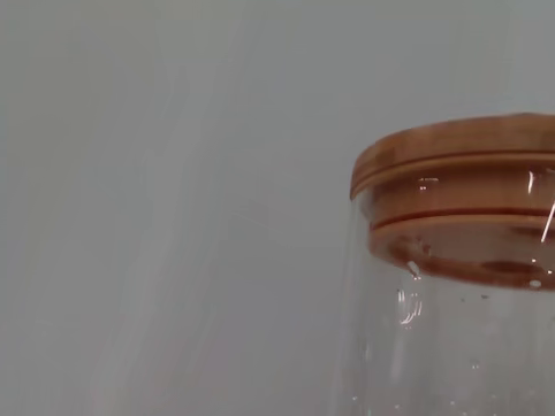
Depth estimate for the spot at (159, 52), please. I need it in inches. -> 17.7 inches.
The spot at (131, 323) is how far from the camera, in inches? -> Approximately 16.6 inches.
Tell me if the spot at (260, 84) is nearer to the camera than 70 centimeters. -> Yes.
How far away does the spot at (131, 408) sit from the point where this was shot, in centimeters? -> Approximately 41.2 centimeters.
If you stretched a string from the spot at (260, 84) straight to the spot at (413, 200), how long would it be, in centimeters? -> Roughly 20.4 centimeters.
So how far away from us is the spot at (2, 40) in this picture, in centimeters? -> About 45.6 centimeters from the camera.
